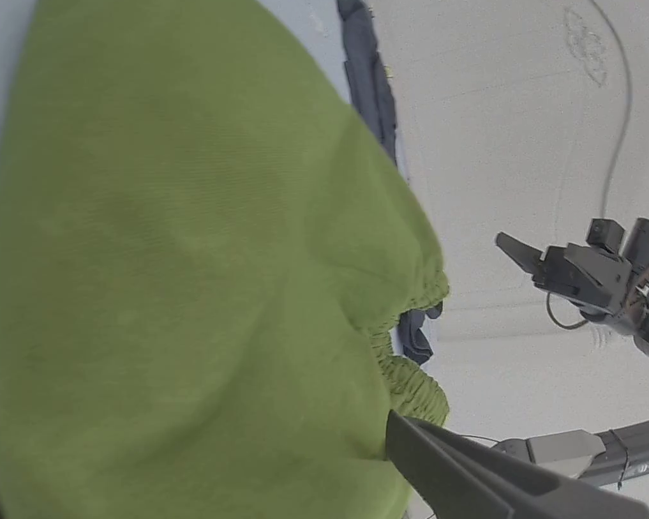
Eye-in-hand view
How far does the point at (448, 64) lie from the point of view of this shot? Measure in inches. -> 32.3
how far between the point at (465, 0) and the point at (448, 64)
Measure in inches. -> 8.6
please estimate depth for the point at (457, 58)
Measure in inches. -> 31.9
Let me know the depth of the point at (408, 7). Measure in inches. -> 33.6
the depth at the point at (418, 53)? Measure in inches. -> 33.6
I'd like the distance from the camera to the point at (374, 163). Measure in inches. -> 6.2
